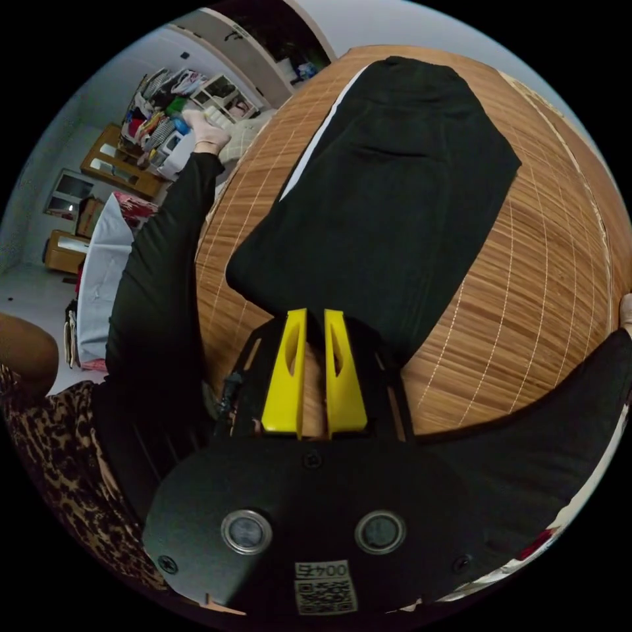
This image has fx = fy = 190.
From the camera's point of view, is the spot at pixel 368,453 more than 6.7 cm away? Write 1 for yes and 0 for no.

0

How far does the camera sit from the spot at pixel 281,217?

The spot at pixel 281,217 lies at roughly 22.0 cm from the camera.

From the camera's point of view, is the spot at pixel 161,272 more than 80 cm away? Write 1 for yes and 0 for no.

0

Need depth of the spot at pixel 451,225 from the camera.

The camera is separated from the spot at pixel 451,225 by 16.0 cm.

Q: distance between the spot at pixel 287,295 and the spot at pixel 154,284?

The segment joining the spot at pixel 287,295 and the spot at pixel 154,284 has a length of 33.7 cm.

